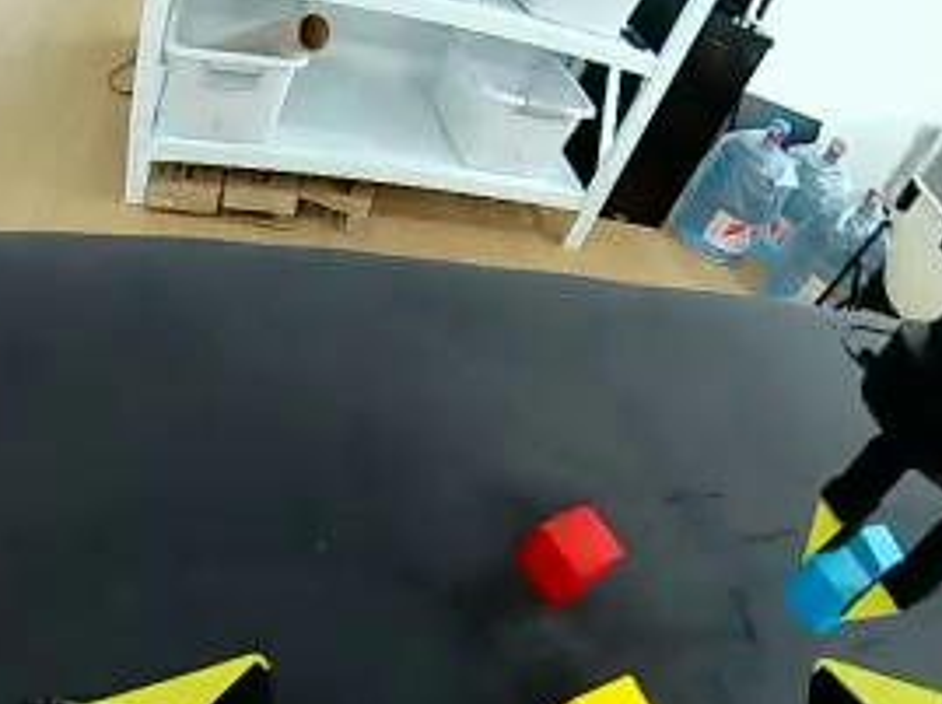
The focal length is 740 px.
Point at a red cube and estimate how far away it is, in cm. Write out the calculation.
Location: (569, 551)
Endpoints: (535, 579), (605, 527)
Span in the image = √((605 - 535)² + (579 - 527)²) = 87 px
Actual span ≈ 4.0 cm
Depth = focal length × actual span / span in the image = 740 × 4.0 / 87 = 34.0 cm
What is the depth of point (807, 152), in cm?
221.6
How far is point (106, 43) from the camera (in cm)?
178.3
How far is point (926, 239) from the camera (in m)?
1.63
